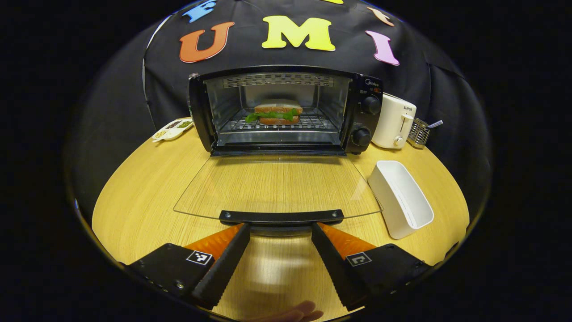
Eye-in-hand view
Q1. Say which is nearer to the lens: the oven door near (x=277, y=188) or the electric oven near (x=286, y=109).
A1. The oven door

